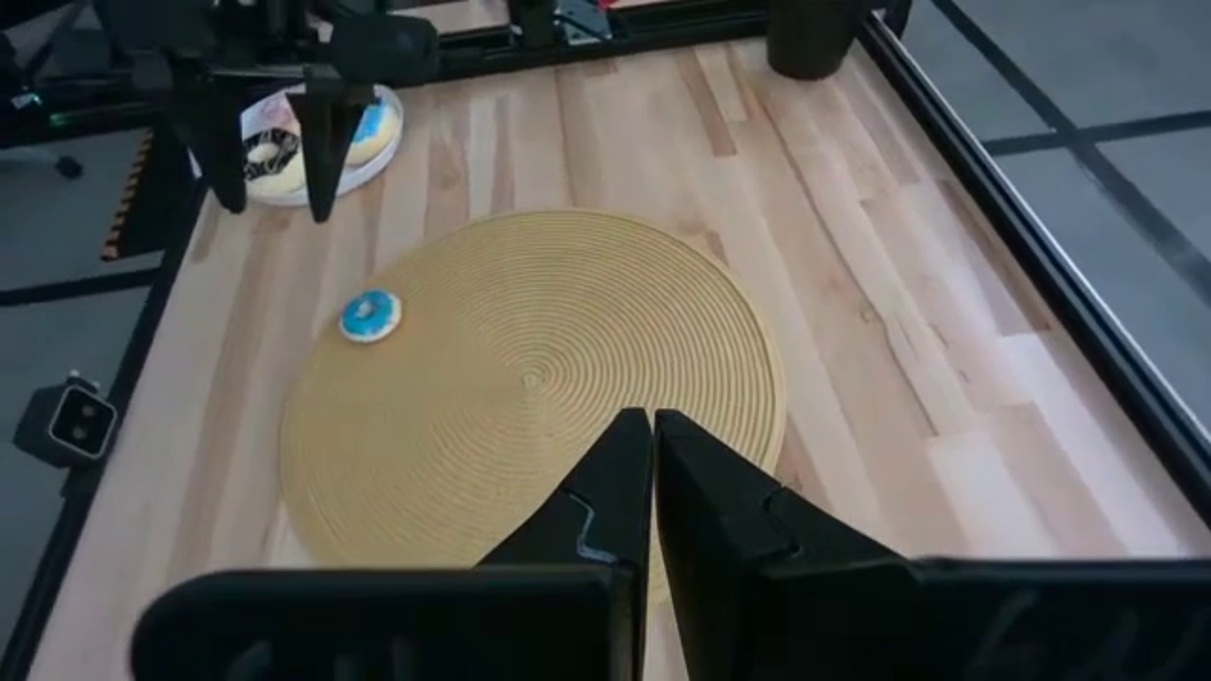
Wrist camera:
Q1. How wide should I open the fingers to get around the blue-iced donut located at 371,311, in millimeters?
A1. The blue-iced donut located at 371,311: about 47 millimeters.

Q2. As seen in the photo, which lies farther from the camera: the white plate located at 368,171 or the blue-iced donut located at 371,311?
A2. The white plate, I'd say.

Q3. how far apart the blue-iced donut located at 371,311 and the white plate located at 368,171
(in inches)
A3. Best guess: 7 inches.

